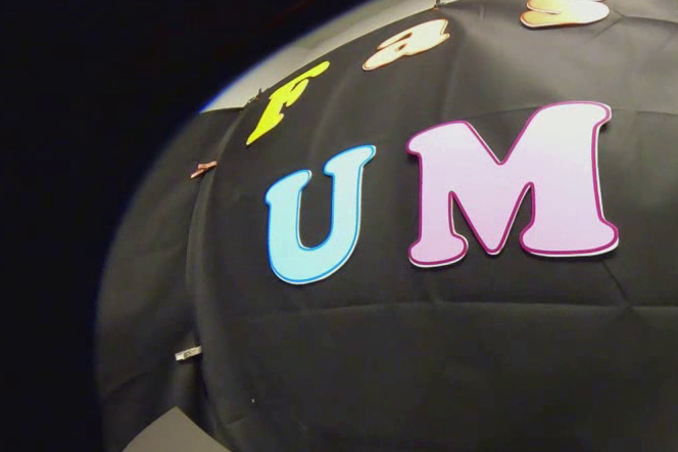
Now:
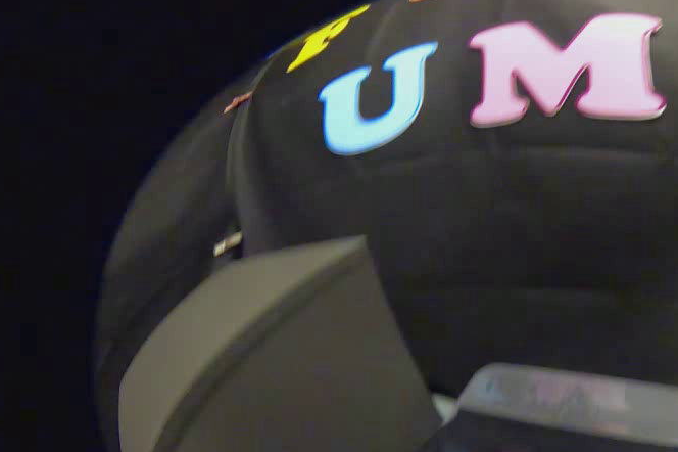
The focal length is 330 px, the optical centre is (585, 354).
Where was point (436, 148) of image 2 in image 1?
[378, 294]
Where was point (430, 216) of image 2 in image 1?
[378, 371]
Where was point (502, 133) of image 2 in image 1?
[444, 281]
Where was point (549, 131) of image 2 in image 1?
[493, 278]
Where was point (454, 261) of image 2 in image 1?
[407, 421]
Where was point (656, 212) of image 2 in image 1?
[617, 369]
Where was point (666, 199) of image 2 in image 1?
[627, 353]
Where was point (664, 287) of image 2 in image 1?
[634, 447]
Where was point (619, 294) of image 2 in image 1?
out of view
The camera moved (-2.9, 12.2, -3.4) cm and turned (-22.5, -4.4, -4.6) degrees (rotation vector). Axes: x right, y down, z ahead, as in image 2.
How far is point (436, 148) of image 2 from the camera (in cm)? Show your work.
Same point in image 1: (378, 294)
Lens distortion: too large to triangulate
Depth by eye ≈ 46.8 cm
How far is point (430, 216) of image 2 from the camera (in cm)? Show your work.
Same point in image 1: (378, 371)
Lens distortion: too large to triangulate
Depth by eye ≈ 57.8 cm
